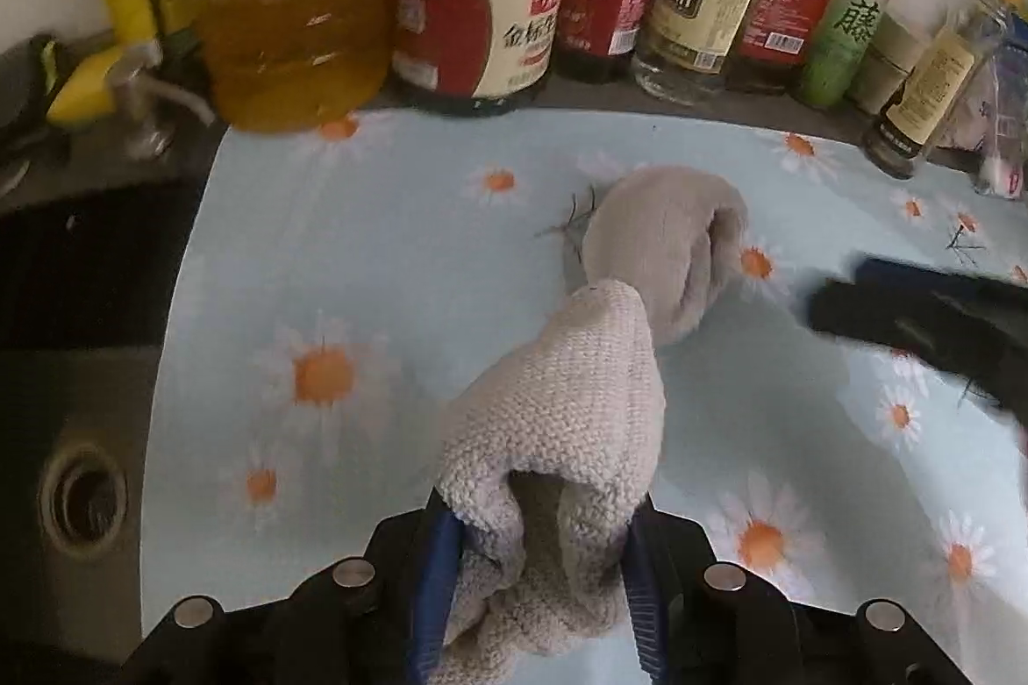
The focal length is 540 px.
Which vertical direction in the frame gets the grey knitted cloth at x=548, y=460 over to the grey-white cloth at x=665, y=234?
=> up
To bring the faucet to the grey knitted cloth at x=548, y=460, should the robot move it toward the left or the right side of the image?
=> right
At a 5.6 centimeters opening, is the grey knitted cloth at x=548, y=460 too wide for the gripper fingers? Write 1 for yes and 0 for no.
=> 0
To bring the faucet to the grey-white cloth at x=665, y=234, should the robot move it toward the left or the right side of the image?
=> right
